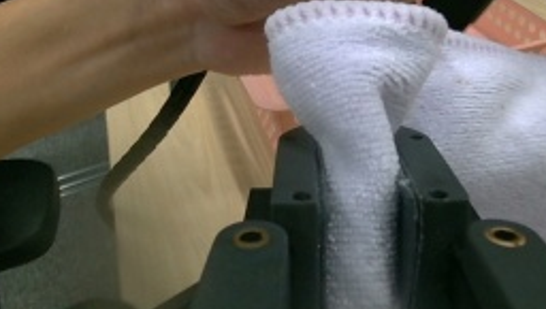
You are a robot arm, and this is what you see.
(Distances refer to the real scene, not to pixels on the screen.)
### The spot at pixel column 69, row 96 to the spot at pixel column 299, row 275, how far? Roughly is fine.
Looks like 0.15 metres.

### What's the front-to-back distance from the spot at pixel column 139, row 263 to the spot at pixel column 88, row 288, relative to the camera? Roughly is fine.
The spot at pixel column 88, row 288 is farther by 0.77 metres.

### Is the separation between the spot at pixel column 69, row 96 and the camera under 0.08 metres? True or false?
false

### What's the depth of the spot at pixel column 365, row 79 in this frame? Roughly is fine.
The depth is 0.09 metres.

